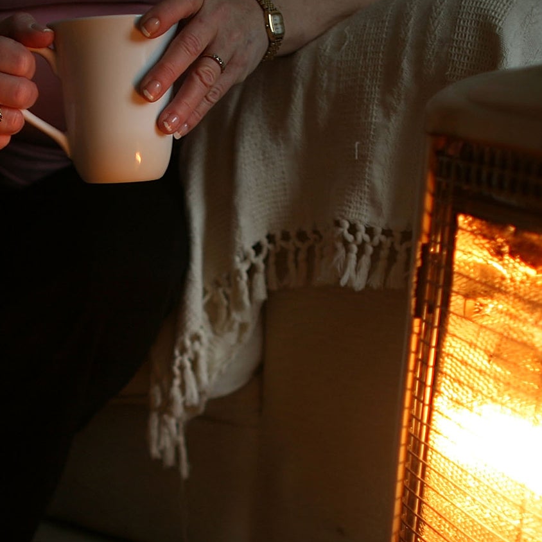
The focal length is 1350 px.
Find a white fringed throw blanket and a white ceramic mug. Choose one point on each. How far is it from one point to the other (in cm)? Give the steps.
White fringed throw blanket: pixel (346, 158), depth ≈ 103.4 cm
White ceramic mug: pixel (108, 99), depth ≈ 90.2 cm
Gap across the image ≈ 17.5 cm
Depth gap = 103.4 - 90.2 = 13.2 cm
Distance = √(gap across the image² + depth gap²) = √(17.5² + 13.2²) = 21.9 cm
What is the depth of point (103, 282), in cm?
109.3
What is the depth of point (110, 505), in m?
1.369
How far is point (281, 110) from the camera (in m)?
1.076
